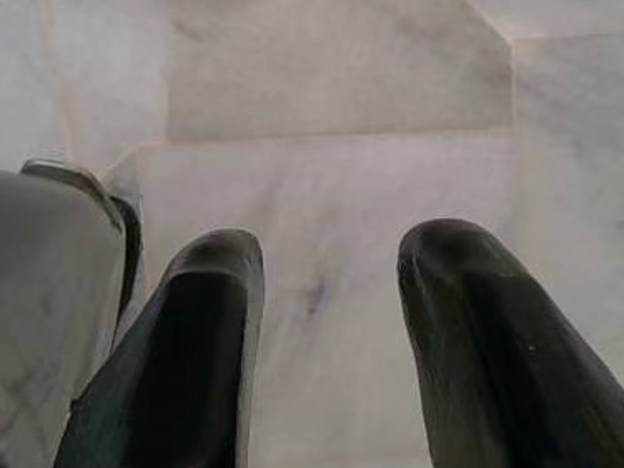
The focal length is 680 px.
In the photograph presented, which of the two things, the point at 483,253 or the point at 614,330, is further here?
the point at 614,330

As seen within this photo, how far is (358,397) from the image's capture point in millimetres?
671

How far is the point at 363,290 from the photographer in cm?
66.2

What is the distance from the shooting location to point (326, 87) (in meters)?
0.639

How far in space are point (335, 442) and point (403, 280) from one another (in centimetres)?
60.5

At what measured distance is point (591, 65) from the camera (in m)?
0.695

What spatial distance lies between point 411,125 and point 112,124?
0.286 meters

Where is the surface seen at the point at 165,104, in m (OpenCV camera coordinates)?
(-0.136, -0.120, 0.609)

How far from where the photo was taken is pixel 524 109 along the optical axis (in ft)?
2.240

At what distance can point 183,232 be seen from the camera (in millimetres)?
622

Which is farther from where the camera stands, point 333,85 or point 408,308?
point 333,85

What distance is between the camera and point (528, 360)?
67 mm

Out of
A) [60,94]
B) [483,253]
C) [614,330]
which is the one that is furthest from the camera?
[614,330]

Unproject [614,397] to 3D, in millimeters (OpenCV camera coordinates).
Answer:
(28, 15, 65)

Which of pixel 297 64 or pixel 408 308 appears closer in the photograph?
pixel 408 308

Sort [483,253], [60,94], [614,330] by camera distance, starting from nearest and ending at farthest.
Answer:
[483,253] < [60,94] < [614,330]

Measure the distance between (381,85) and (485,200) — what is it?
0.155 m

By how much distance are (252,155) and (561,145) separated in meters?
0.318

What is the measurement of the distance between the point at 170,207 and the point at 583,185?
16.48 inches

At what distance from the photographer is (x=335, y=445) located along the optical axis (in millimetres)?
672

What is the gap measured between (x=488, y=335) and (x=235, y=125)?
0.571 m

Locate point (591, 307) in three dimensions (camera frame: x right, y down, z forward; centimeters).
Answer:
(28.8, 7.5, 71.8)

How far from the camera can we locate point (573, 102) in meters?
0.693
